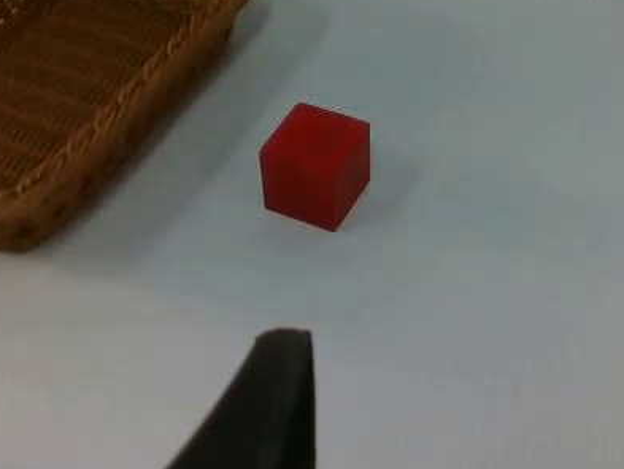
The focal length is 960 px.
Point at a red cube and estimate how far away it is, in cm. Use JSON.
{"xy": [316, 156], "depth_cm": 55.1}
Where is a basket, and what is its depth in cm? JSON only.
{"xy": [10, 88], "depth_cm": 66.0}
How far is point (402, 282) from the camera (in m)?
0.544
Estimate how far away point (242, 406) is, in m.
0.096
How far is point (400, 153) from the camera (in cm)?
62.2
